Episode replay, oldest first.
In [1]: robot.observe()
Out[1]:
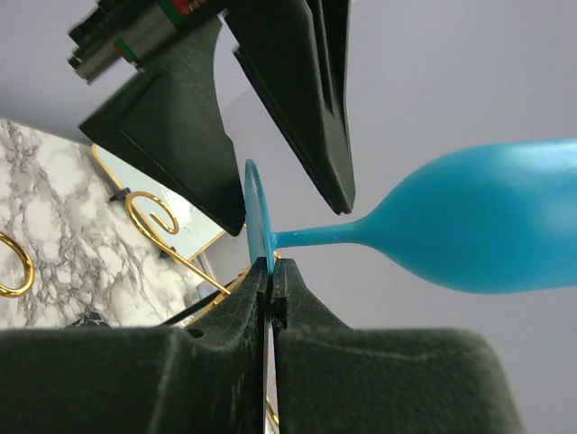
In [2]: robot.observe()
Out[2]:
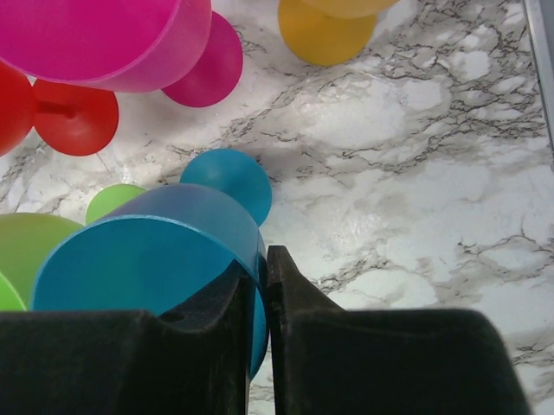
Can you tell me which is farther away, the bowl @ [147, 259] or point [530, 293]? Point [530, 293], it's more distant.
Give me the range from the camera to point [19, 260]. Around 0.142 m.
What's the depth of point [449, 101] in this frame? Roughly 0.269 m.
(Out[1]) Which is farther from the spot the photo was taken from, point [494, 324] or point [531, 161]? Point [494, 324] is further.
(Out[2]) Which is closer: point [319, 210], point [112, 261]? Closer: point [112, 261]
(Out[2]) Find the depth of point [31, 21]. Close to 0.128 m.
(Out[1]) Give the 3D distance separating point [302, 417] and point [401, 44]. Looks like 0.852 m.
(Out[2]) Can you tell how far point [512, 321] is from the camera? I'd estimate 0.305 m.
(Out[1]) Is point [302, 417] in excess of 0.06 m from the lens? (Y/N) N
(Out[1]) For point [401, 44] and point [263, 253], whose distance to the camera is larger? It's point [401, 44].
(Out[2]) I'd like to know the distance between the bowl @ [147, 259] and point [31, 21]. Straight line: 0.108 m.
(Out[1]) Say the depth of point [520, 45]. Its depth is about 0.660 m.
